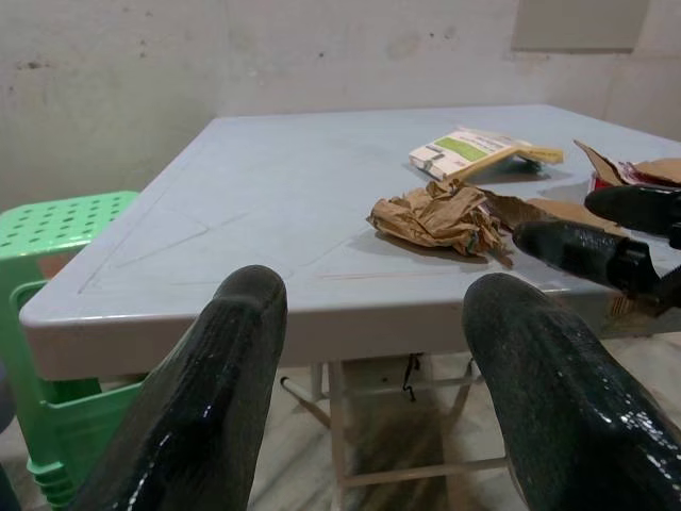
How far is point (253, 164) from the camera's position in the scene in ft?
1.805

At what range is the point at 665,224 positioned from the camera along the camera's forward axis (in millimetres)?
215

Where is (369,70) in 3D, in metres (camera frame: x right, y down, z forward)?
(0.050, -0.391, 0.910)

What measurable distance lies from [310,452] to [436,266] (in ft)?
2.444

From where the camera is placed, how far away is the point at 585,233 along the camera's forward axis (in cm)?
22.2

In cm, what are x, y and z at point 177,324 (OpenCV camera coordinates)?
(-9.8, 4.0, 25.0)

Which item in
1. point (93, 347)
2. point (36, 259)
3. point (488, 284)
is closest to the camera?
point (488, 284)

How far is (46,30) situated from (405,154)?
29.84 inches

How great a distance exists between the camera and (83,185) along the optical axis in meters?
0.916

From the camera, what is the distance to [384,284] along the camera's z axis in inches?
10.95

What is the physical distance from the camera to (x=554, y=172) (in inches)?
19.71

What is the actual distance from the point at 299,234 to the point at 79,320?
0.540ft

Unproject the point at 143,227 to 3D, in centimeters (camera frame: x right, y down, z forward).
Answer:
(-17.2, -2.4, 36.4)

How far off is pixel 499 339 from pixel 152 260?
0.280m

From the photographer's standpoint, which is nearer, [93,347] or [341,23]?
[93,347]

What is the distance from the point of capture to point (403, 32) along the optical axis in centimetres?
89.1

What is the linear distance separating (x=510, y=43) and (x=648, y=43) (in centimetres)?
32.7

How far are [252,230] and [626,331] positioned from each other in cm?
28.0

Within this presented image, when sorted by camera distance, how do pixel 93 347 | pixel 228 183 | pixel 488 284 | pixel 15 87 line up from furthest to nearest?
pixel 15 87
pixel 228 183
pixel 93 347
pixel 488 284

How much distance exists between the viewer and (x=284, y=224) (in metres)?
0.368

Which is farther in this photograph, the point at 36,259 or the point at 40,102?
the point at 40,102

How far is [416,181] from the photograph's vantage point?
1.555 ft

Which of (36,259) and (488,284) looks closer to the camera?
(488,284)
